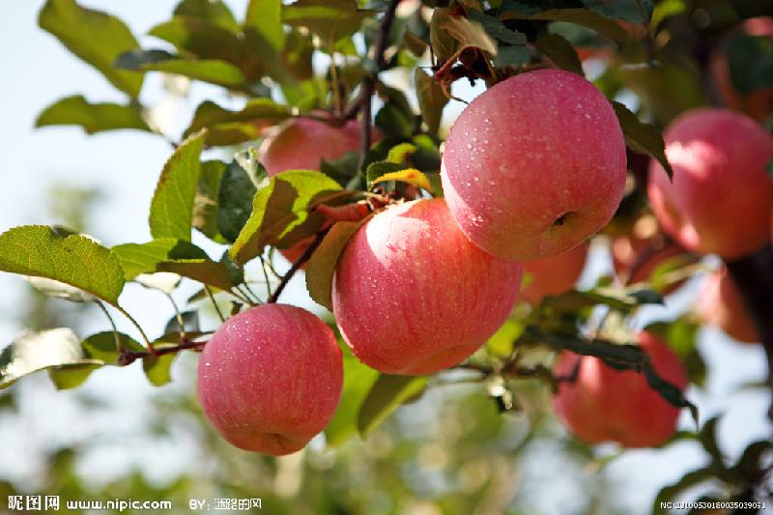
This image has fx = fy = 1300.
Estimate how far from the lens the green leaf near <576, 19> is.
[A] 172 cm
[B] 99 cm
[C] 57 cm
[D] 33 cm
C
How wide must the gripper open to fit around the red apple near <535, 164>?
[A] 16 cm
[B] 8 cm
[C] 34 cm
B
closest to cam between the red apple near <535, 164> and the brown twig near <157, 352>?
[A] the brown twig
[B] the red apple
B
